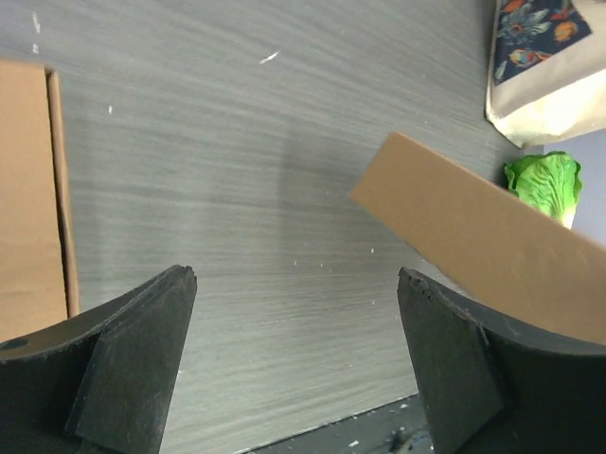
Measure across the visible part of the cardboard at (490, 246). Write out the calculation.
True size ≈ 6.3 cm
Edge pixels: (465, 290), (517, 200)
Size in the image = √((517 − 465)² + (290 − 200)²) = 104 px
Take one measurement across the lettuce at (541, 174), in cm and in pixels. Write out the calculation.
True size ≈ 11.6 cm
Edge pixels: (517, 160), (578, 197)
Size in the image = √((578 − 517)² + (197 − 160)²) = 71 px
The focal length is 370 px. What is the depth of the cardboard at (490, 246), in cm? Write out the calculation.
Distance = focal length × true size / size in the image = 370 × 6.3 / 104 = 22.4 cm
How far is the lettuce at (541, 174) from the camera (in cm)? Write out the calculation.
Distance = focal length × true size / size in the image = 370 × 11.6 / 71 = 60.5 cm
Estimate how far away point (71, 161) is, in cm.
25.8
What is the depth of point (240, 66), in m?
0.339
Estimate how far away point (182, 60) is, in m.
0.306
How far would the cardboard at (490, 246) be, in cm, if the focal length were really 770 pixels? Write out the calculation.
Distance = focal length × true size / size in the image = 770 × 6.3 / 104 = 46.6 cm
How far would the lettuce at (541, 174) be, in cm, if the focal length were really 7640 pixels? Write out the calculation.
Distance = focal length × true size / size in the image = 7640 × 11.6 / 71 = 1248.2 cm
